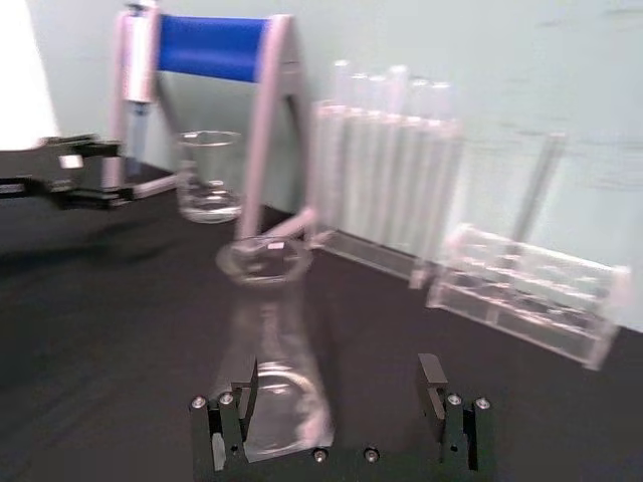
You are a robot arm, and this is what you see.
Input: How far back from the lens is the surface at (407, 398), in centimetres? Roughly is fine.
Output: 32 centimetres
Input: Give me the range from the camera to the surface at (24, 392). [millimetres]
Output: 305 millimetres
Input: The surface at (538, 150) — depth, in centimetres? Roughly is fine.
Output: 40 centimetres
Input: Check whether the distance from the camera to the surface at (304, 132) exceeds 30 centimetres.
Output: Yes
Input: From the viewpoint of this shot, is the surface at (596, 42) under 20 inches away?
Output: Yes
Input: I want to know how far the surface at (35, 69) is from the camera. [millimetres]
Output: 936 millimetres
